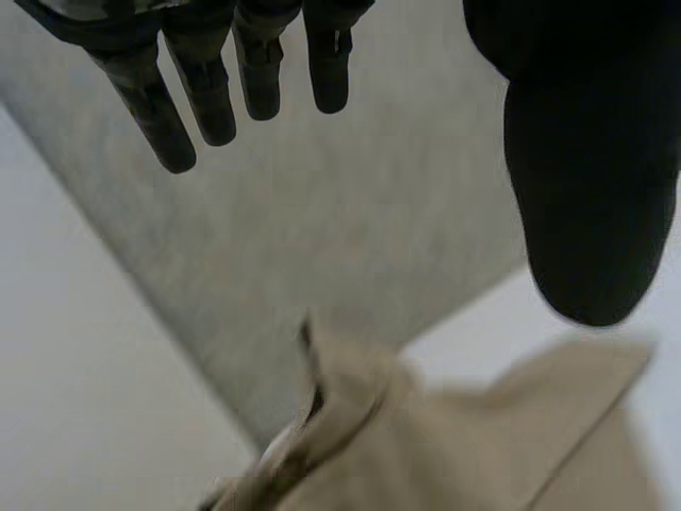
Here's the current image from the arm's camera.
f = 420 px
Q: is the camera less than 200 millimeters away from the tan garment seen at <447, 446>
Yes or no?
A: no
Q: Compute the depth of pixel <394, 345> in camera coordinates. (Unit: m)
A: 0.571 meters
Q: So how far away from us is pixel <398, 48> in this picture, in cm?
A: 53.3 centimeters
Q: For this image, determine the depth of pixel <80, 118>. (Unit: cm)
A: 49.8 centimeters
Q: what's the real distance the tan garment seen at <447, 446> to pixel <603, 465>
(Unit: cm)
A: 9.4 centimeters
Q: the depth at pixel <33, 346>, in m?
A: 0.367 meters
